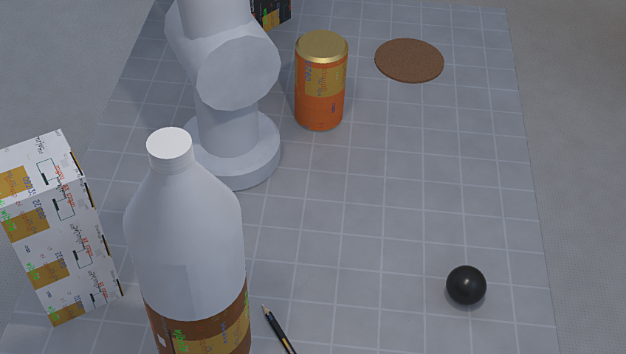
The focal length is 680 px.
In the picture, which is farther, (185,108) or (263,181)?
(185,108)

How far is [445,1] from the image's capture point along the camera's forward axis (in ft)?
8.449

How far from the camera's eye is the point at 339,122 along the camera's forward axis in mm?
915

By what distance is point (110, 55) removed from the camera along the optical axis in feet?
7.538

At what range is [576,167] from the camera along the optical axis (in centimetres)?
201.0

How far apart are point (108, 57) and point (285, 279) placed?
175.1 cm

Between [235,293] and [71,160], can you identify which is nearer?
[235,293]

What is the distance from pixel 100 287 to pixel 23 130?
1519mm

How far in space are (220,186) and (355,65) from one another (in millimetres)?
553

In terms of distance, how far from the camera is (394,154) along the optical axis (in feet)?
2.903

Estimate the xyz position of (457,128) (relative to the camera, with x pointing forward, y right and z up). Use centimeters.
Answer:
(92.1, 19.6, 6.5)

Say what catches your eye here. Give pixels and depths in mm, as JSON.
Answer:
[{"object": "bottle", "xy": [188, 252], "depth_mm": 479}, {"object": "coaster", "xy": [409, 60], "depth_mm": 1011}, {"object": "ball", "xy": [466, 285], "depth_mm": 706}, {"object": "can", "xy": [320, 79], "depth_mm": 839}]

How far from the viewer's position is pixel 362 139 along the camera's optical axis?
0.902 metres

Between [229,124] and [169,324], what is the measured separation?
297 millimetres

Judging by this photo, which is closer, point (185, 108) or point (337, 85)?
point (337, 85)

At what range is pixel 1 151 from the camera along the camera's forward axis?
0.604 meters

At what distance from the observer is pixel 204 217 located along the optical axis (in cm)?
47.7

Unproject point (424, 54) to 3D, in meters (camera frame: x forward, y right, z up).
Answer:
(1.021, 0.168, 0.183)
